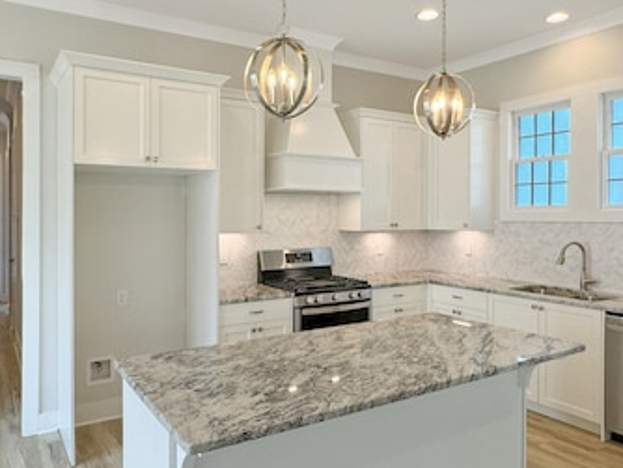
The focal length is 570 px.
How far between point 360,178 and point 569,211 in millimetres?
1719

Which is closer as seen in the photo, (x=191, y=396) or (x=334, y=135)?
(x=191, y=396)

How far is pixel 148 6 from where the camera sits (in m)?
4.21

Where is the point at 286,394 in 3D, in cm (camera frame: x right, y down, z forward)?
(-8, 53, 184)

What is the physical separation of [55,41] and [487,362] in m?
3.49

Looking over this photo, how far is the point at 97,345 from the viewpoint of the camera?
4242 millimetres

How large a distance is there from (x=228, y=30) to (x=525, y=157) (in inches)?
108

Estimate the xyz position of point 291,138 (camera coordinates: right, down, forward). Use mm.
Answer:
(-152, -731, 4624)

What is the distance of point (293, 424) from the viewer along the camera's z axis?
160 cm

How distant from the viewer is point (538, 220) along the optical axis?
16.0 feet

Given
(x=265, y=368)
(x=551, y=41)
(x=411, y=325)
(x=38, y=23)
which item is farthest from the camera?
(x=551, y=41)

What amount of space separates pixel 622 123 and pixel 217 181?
121 inches

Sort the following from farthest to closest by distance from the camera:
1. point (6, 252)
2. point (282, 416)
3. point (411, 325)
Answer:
point (6, 252), point (411, 325), point (282, 416)

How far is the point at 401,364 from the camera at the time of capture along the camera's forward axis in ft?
7.23

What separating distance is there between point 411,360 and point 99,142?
7.91 feet

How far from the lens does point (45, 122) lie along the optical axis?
3.95 meters

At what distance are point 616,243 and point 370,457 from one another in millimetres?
3050

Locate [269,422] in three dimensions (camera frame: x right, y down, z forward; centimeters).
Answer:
(-12, 54, 158)

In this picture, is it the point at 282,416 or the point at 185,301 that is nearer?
the point at 282,416

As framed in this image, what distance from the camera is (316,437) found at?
6.69 ft

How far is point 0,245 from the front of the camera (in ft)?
32.5

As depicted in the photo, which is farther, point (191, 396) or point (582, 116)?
point (582, 116)

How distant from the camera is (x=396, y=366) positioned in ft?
7.14
